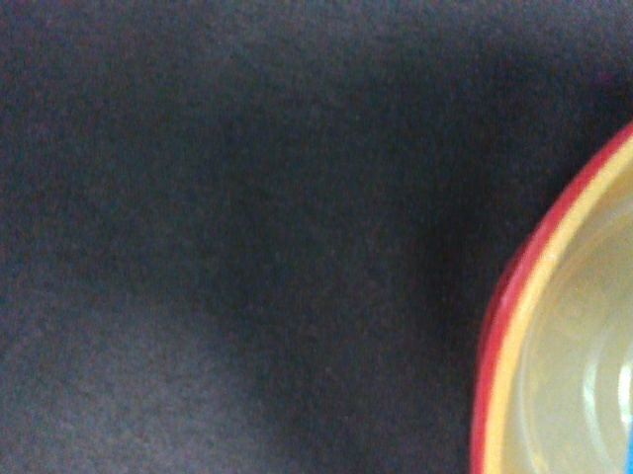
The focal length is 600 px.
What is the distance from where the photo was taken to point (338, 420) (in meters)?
0.130

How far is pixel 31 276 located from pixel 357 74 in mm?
82

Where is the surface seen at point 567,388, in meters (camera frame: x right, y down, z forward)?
(0.049, 0.030, 0.120)

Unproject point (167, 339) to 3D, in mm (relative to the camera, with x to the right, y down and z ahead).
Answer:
(-32, 22, 130)

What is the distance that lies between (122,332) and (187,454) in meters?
0.030

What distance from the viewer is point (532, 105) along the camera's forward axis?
0.421 ft

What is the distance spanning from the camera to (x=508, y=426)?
0.388 ft

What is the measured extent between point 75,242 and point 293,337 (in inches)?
2.00

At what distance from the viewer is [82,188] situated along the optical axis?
5.10 inches

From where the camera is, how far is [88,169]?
0.129 meters

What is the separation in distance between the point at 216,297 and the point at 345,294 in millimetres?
28

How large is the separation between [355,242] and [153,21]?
0.209 feet

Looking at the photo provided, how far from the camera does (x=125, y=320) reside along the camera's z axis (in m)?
0.130

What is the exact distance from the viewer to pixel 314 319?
0.130 meters

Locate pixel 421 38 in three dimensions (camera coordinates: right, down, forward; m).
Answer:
(0.022, -0.043, 0.128)

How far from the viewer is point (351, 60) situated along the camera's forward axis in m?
0.129

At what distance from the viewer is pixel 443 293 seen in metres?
0.129

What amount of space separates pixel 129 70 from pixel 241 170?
3.2 cm
